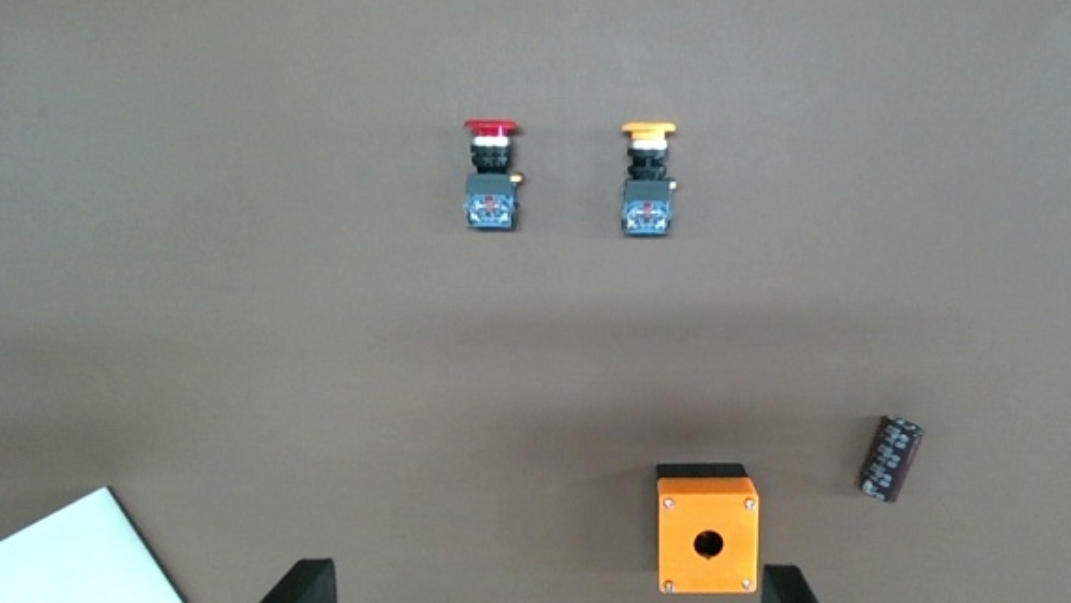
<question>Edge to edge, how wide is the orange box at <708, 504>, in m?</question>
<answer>around 0.071 m</answer>
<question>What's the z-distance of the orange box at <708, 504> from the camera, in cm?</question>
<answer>around 52.7 cm</answer>
